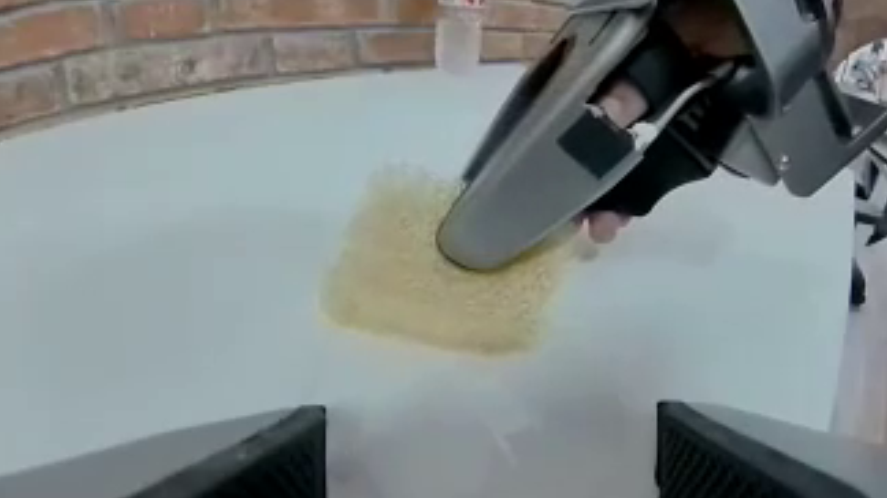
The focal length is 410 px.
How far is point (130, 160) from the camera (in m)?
0.259
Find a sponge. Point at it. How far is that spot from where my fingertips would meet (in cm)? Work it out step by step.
Where the fingertips would meet: pixel (529, 400), depth: about 11.0 cm
Sponge: pixel (392, 283), depth: about 15.3 cm
Ahead = object depth - fingertip depth = 15.3 - 11.0 = 4.3 cm
Right of the fingertips: about -4.9 cm
Down from the fingertips: about -2.6 cm
Distance = sqrt(ahead^2 + right^2 + down^2) = sqrt(4.3^2 + (-4.9)^2 + (-2.6)^2) = 7.0 cm
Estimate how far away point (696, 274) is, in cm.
20.8
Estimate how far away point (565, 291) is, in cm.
18.7
